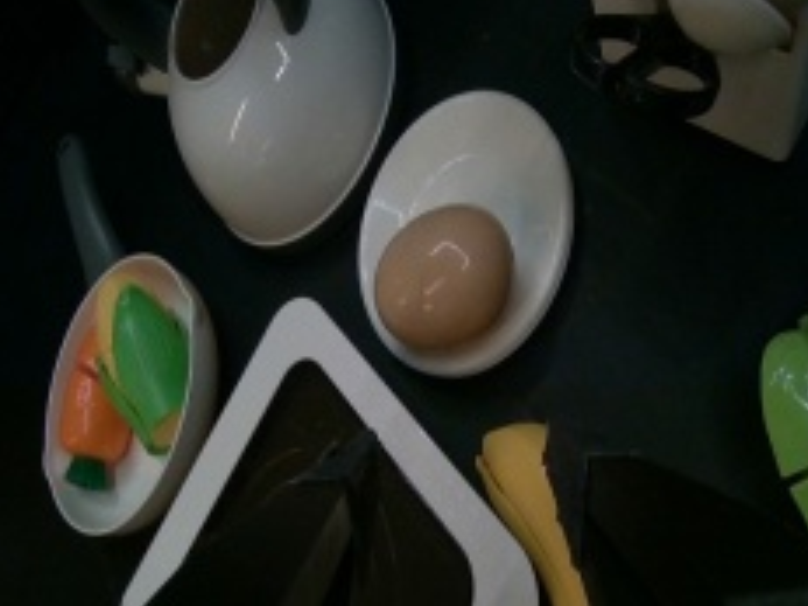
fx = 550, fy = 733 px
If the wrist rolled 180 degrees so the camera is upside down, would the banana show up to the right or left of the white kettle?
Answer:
left
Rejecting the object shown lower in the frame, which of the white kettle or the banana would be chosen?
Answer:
the white kettle
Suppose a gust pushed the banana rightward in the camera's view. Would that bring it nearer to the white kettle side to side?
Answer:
no
